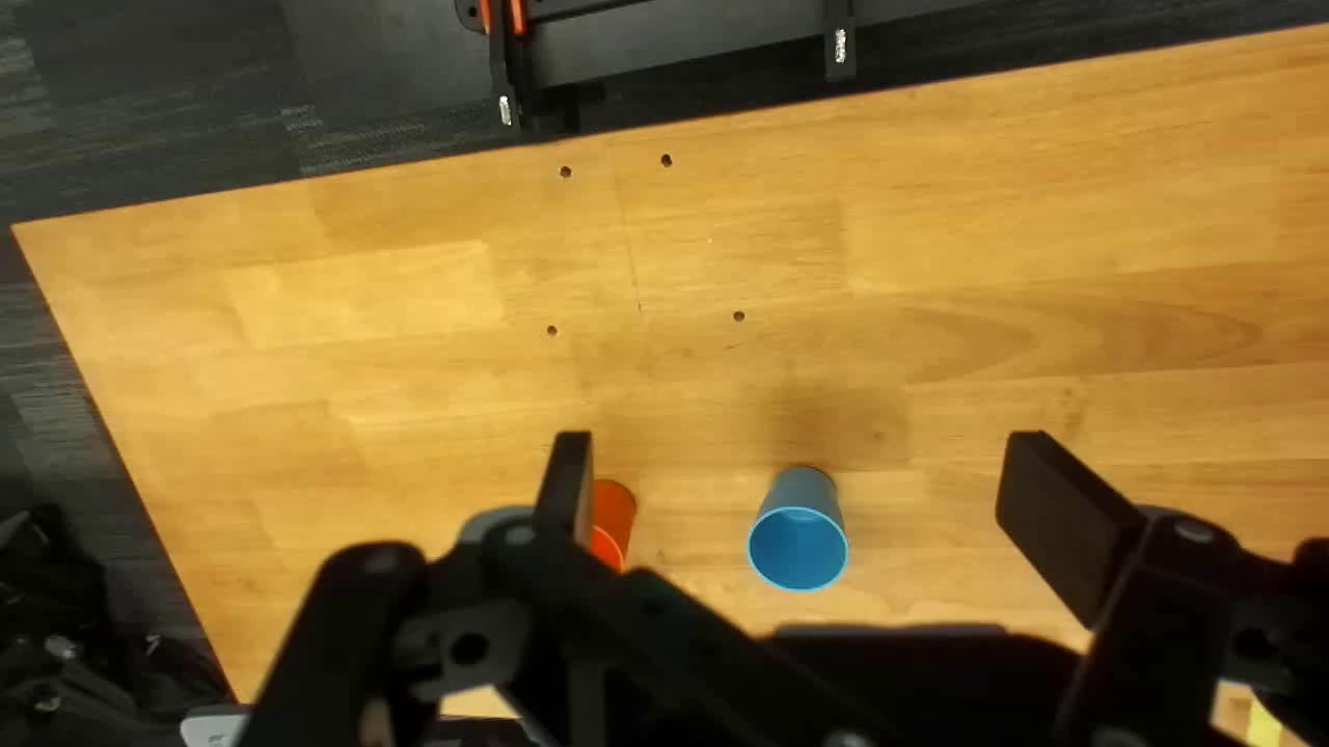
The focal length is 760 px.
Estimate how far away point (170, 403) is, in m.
0.775
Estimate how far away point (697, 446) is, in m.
0.661
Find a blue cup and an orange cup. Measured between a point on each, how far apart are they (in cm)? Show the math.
Blue cup: pixel (795, 535), depth ≈ 64.0 cm
Orange cup: pixel (611, 496), depth ≈ 66.3 cm
Difference in the image plane ≈ 16.0 cm
Depth difference = 66.3 - 64.0 = 2.3 cm
Distance = sqrt(difference in the image plane^2 + depth difference^2) = sqrt(16.0^2 + 2.3^2) = 16.2 cm
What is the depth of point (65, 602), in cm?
199.1
